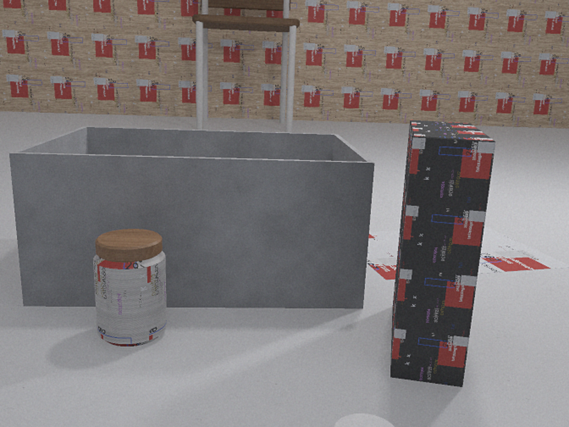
> Compute the depth of the jar located at [129, 286] in camera coordinates. (in inches)
20.0 in.
> The box located at [439, 250] is how far from the camera? (in inches)
17.9 in.
> How far are the point at [51, 148] and the point at [298, 248] from each other? (in inches)
12.8 in.
> Please estimate how far the point at [430, 213] lies from the jar located at [129, 286]. (in inches)
10.9 in.
> Let me know the depth of the point at [298, 248]. (in inches)
23.9 in.
> Given the point at [37, 256] and the point at [430, 213], return the one closer to the camera.
The point at [430, 213].
> Work out how far the point at [459, 398] is from the camera's viewpoint. (in inches)
18.2 in.
